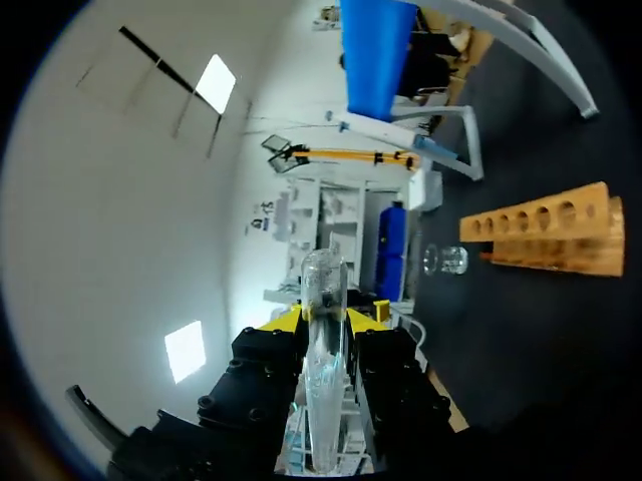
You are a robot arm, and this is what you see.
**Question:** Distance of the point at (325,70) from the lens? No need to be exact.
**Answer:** Maybe 2.5 m.

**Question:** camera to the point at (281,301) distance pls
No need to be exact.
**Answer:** Depth: 1.9 m.

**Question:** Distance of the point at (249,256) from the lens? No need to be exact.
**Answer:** Around 2.6 m.

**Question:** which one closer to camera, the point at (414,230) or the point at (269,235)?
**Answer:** The point at (414,230) is nearer the lens.

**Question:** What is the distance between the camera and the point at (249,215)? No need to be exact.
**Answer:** I'd say 2.6 m.

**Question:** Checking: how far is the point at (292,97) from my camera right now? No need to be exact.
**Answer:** Close to 2.6 m.

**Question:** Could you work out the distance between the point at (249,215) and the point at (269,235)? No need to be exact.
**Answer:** About 0.4 m apart.

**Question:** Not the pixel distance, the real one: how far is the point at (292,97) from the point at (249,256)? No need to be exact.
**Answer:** 2.3 m

